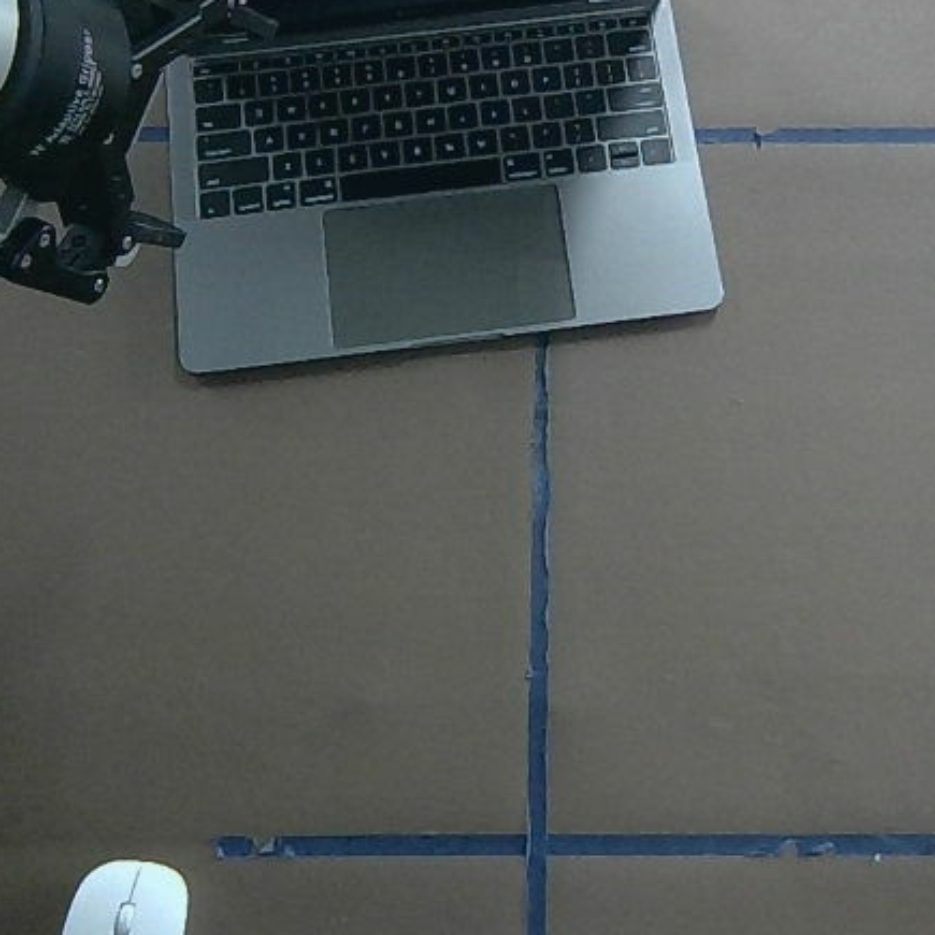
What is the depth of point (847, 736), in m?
0.781
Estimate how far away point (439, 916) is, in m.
0.740
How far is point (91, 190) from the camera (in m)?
0.550
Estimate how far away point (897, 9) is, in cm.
93.3
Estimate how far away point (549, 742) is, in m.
0.773
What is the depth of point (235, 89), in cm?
89.5
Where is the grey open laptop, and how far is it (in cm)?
(413, 97), 89.5 cm
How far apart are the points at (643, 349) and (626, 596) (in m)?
0.141
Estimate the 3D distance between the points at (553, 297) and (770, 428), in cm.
14.3
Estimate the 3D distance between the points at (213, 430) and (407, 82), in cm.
23.5
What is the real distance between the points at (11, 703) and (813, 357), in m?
0.468
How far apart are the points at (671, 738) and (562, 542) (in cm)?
11.7
